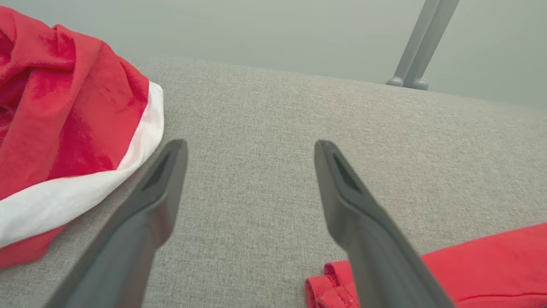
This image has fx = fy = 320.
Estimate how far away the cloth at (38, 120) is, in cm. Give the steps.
Actual size ~ 14.0 cm
Opposite edges: (23, 15), (55, 236)
Size in pixels = sqrt((55 - 23)**2 + (236 - 15)**2) = 223 px
Depth = focal length * actual size / size in pixels = 320 * 14.0 / 223 = 20.1 cm
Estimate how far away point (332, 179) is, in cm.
8.6
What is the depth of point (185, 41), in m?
0.716
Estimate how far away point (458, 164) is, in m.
0.287
